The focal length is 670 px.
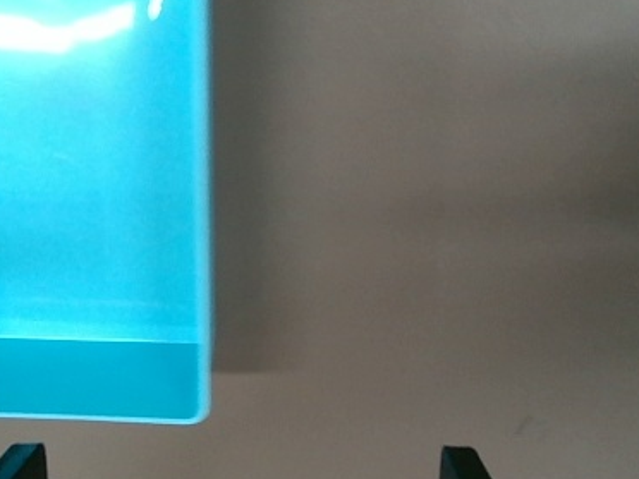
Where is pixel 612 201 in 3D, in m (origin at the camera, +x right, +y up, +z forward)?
(0.223, 0.029, 0.518)

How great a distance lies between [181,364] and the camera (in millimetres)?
508

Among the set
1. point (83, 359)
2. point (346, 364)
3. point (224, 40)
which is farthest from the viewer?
point (346, 364)

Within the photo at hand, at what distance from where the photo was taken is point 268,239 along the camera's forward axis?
514mm

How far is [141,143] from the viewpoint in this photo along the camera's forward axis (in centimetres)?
48.8

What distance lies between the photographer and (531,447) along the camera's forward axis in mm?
583

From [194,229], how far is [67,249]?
0.335 ft

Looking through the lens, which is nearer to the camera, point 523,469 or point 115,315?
point 115,315

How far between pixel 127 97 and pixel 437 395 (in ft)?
1.131

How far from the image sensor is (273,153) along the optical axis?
19.44 inches

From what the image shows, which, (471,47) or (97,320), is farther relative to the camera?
(97,320)

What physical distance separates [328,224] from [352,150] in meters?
0.060

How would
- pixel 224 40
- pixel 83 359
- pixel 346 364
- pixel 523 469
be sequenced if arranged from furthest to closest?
pixel 523 469 → pixel 346 364 → pixel 83 359 → pixel 224 40

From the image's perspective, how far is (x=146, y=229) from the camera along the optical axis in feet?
1.668

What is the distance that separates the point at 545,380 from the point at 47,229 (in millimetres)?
422

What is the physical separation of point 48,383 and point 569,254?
407mm

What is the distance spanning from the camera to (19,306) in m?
0.526

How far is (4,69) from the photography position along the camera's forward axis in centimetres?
46.8

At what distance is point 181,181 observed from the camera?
49.8cm

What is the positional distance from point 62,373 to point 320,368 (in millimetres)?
203

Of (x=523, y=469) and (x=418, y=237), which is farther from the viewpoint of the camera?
(x=523, y=469)

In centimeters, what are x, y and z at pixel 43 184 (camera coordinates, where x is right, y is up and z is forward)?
(-21.0, 4.2, 49.5)

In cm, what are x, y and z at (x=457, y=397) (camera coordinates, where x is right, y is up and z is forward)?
(11.5, -13.2, 56.4)
